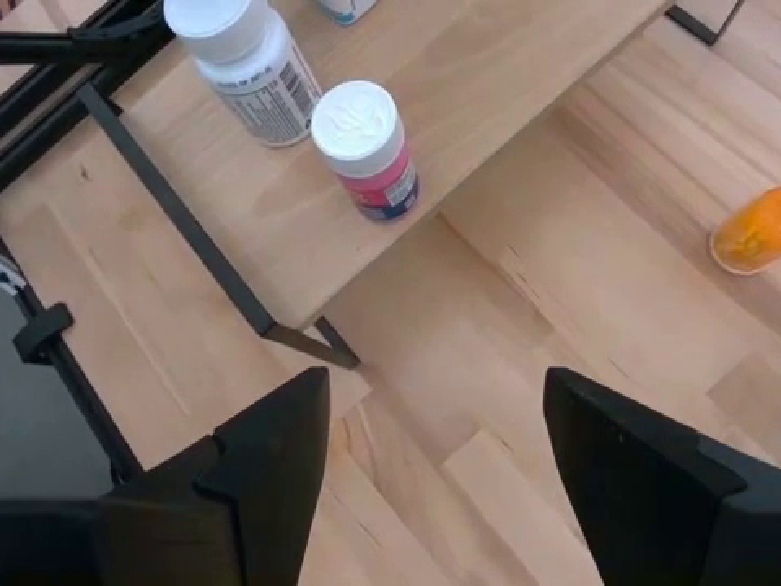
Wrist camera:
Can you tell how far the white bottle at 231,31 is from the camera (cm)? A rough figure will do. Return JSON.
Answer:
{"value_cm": 23}
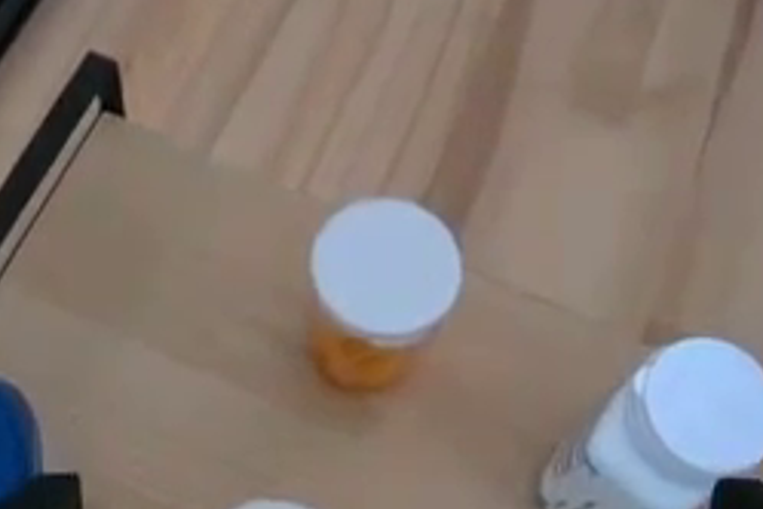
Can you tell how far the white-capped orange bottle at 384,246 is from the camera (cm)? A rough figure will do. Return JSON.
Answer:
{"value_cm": 30}
